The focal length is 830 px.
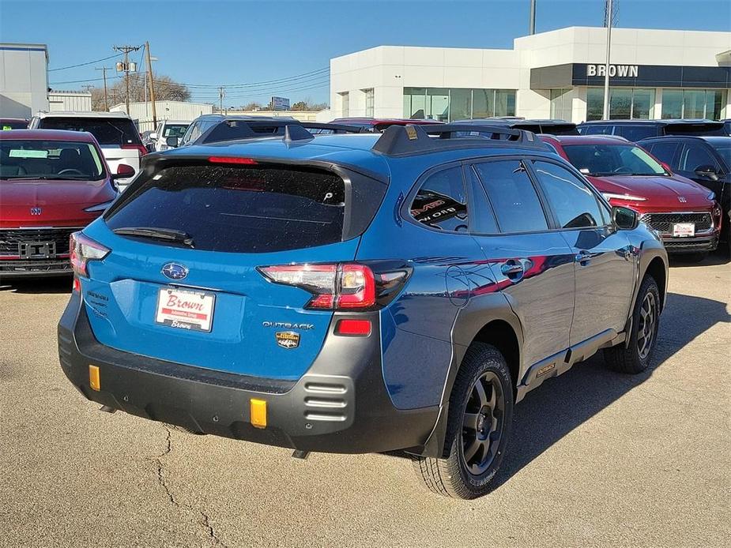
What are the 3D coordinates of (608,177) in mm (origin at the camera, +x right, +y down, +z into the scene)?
(3477, -1383, 11914)

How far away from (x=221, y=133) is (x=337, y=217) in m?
5.23

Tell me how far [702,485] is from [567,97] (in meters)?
44.4

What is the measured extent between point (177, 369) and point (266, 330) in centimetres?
49

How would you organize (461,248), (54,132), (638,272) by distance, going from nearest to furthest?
(461,248)
(638,272)
(54,132)

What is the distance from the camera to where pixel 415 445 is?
3.64 metres

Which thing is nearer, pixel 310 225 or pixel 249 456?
pixel 310 225

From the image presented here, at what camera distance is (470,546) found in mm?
3646

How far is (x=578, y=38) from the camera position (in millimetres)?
44344

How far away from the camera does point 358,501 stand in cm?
404

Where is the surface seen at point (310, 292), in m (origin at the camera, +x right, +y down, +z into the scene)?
(-0.22, 0.07, 3.36)

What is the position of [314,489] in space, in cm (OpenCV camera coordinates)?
(-25, 108, 415)

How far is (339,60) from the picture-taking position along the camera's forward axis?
51844mm

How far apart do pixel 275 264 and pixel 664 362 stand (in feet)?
14.3

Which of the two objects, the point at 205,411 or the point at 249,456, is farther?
the point at 249,456

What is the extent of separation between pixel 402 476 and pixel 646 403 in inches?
85.5

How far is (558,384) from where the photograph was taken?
19.8 ft

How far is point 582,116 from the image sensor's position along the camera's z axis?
45.3 metres

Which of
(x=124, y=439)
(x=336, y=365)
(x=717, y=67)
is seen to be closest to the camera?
(x=336, y=365)

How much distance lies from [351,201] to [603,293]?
2510mm

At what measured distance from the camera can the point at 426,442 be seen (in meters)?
3.68

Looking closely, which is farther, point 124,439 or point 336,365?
point 124,439

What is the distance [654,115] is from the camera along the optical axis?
46844mm
